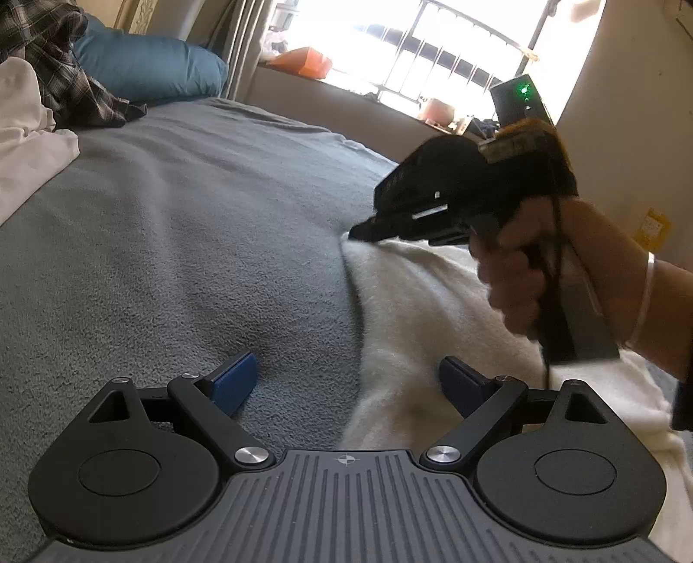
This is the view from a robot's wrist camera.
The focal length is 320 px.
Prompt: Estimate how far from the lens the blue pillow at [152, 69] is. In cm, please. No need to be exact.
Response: 44 centimetres from the camera.

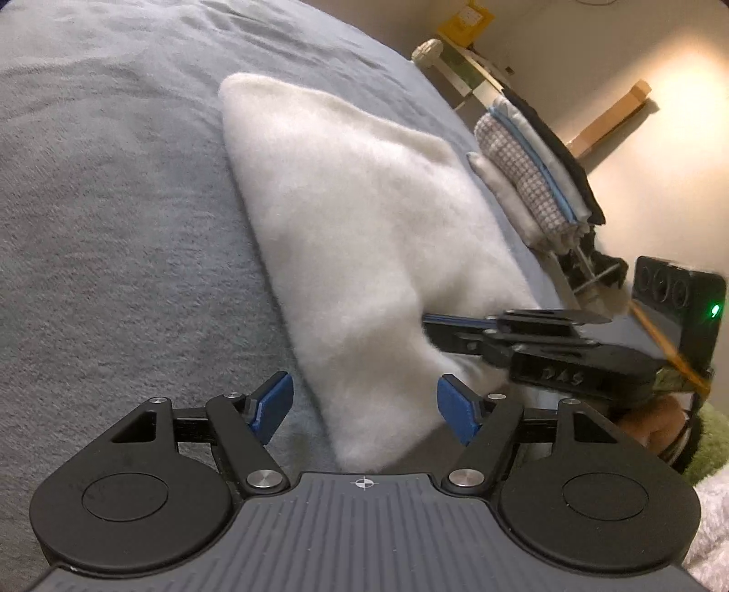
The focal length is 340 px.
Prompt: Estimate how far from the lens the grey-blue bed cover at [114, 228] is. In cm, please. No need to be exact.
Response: 14 centimetres from the camera.

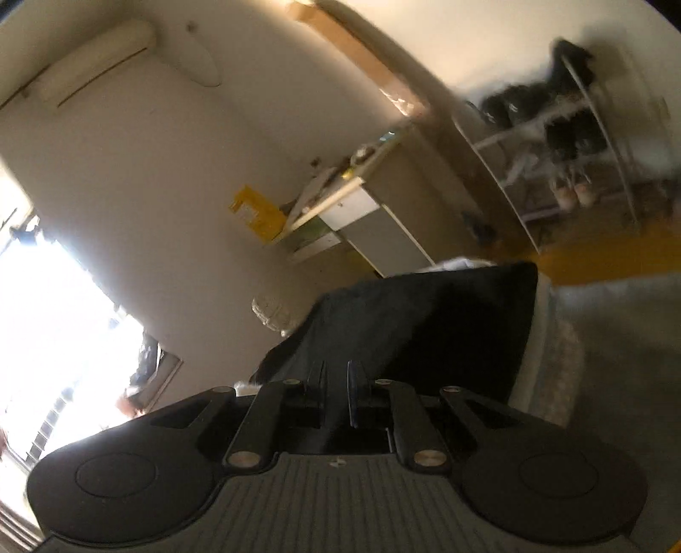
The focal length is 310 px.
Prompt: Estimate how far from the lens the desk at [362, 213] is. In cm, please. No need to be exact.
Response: 109 centimetres from the camera.

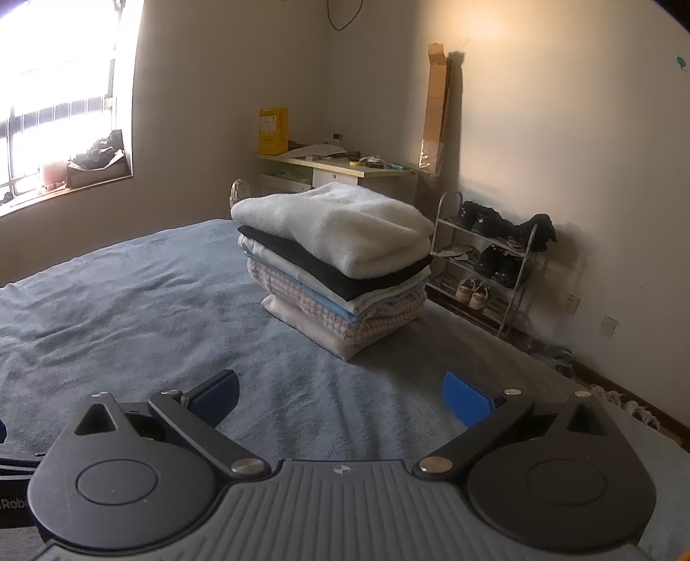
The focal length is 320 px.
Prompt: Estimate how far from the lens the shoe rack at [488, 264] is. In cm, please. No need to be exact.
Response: 127 centimetres from the camera.

